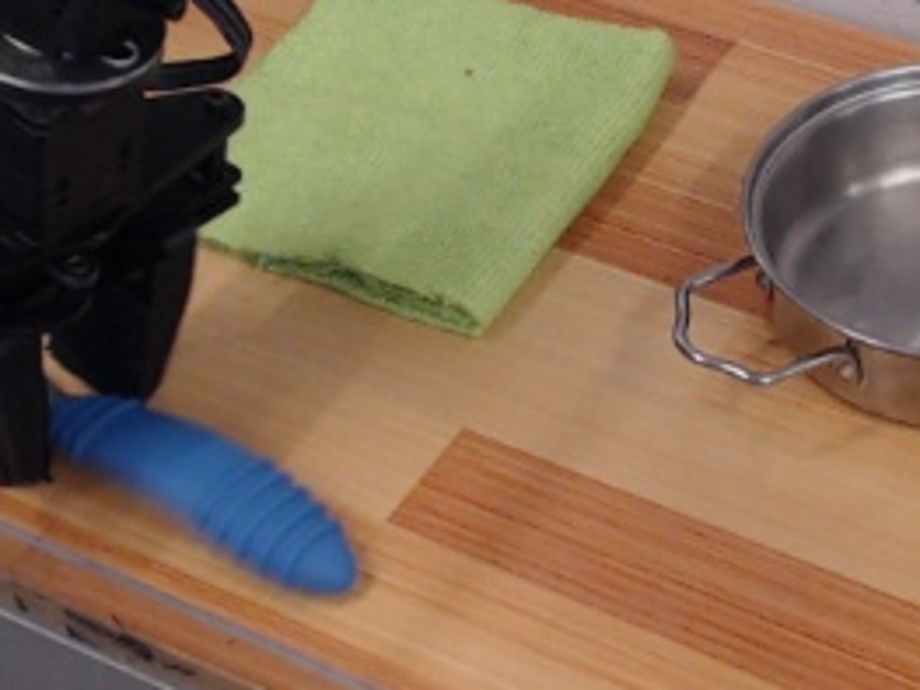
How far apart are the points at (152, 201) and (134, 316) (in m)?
0.028
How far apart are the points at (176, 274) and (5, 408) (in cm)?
4.8
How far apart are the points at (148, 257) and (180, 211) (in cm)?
1.3
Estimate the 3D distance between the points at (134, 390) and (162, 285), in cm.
3.4
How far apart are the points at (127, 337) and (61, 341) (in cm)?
2.5
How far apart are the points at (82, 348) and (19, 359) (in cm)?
5.7
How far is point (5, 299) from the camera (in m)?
0.430
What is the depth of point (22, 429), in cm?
44.2
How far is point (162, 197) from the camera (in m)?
0.454
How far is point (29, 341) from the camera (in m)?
0.424
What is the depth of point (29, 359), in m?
0.428
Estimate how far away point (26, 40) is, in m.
0.389
